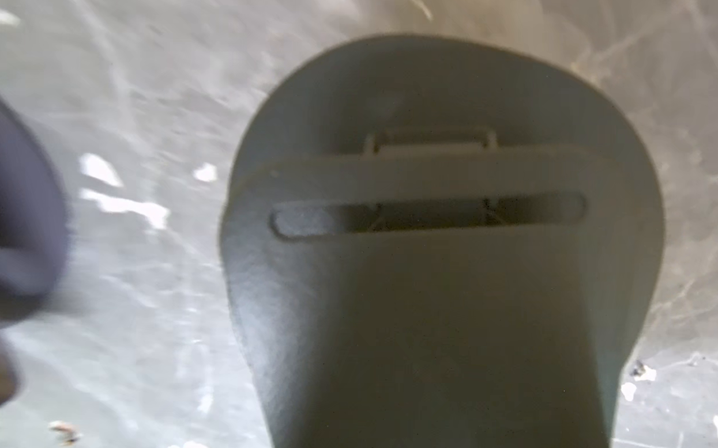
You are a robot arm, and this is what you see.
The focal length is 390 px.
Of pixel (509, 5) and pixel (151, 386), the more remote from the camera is pixel (151, 386).
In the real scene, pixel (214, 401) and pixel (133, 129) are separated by 0.084 m, point to point.
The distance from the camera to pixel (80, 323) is 0.147 m.
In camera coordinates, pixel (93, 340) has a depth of 0.148 m.
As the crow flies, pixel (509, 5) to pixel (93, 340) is 0.158 m.
